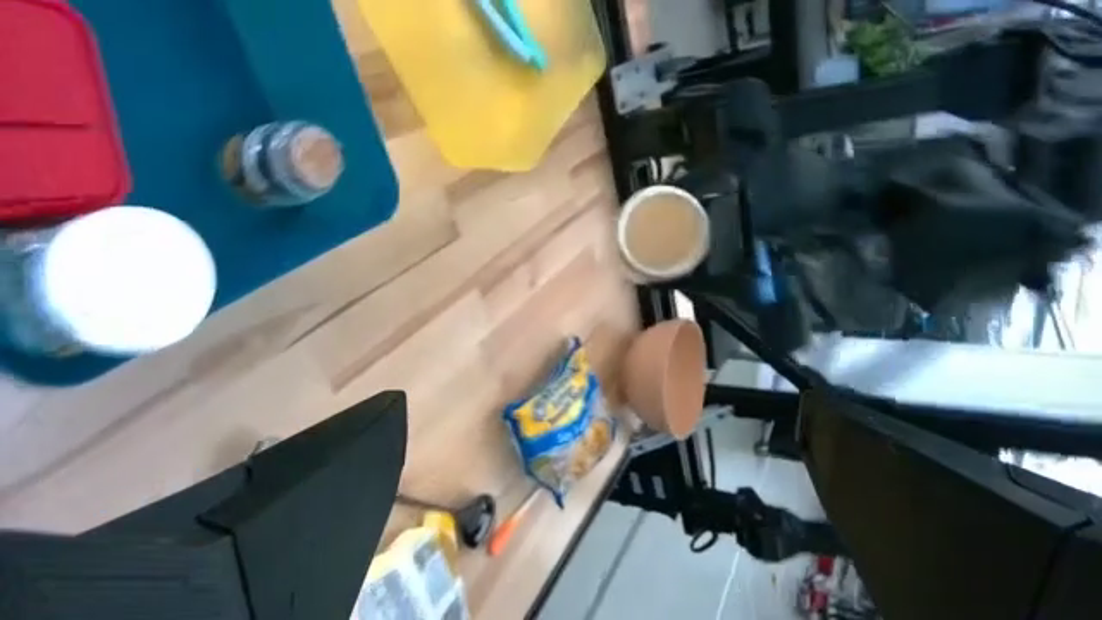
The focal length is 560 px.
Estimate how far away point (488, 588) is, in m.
0.492
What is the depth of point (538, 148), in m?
0.431
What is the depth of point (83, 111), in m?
0.177
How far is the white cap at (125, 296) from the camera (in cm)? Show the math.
True size ≈ 4.4 cm
Edge pixels: (125, 207), (125, 353)
Size in pixels = 353 - 207 = 146 px
Depth = focal length · true size / size in pixels = 560 · 4.4 / 146 = 16.9 cm
